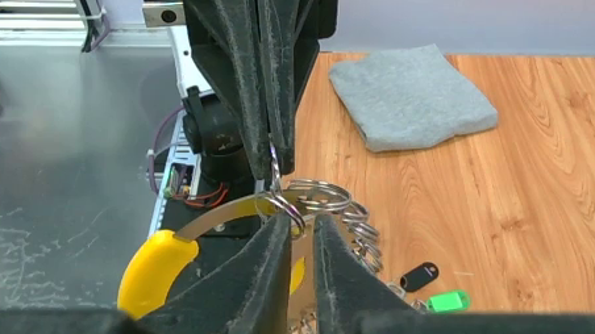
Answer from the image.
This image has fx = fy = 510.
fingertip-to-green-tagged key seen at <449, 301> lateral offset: right: 14.1 centimetres
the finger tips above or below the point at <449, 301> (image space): above
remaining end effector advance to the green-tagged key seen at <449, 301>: 15.7 centimetres
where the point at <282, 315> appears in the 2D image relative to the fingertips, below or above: below
